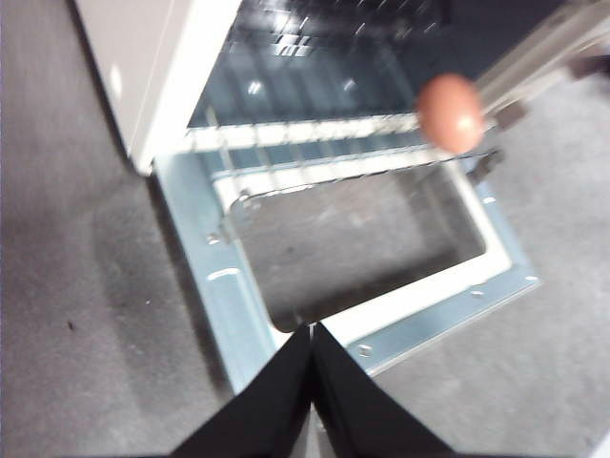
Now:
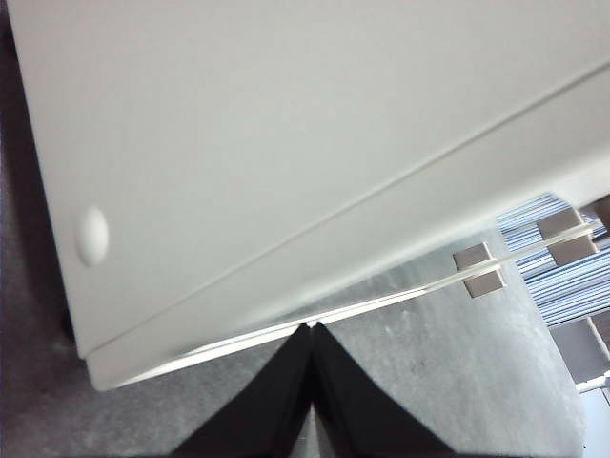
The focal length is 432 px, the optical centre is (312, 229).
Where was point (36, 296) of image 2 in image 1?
[115, 135]
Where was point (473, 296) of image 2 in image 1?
[504, 129]
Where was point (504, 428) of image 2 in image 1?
[571, 262]
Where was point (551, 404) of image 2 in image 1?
out of view
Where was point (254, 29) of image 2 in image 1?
out of view
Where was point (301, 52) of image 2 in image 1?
out of view
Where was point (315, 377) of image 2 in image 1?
on the gripper
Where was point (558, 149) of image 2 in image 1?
out of view
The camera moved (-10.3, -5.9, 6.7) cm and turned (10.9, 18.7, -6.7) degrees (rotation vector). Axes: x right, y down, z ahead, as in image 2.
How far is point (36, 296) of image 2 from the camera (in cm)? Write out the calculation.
In image 1: (115, 135)
Lens distortion: small
Without the rotation = (115, 135) rotated by (-10.9, -18.7, 6.7) degrees = (-71, 171)
Shift in y = 171 − 296 = -125 px
Pixels from centre = 171 − 229 = -58 px
Depth = (focal length × move down − pixels from centre × move ahead) / shift = (432 × (-5.9) − (-58) × 6.7) / (-125) = (-2548.8 − (-388.6)) / (-125) = -2160.2 / (-125) = 17.3 cm
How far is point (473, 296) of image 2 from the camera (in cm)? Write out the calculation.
In image 1: (504, 129)
Lens distortion: small
Without the rotation = (504, 129) rotated by (-10.9, -18.7, 6.7) degrees = (354, 231)
Shift in x = 354 − 473 = -119 px
Pixels from centre = 354 − 312 = 42 px
Depth = (focal length × move right − pixels from centre × move ahead) / shift = (432 × (-10.3) − 42 × 6.7) / (-119) = (-4449.6 − 281.4) / (-119) = -4731 / (-119) = 39.8 cm
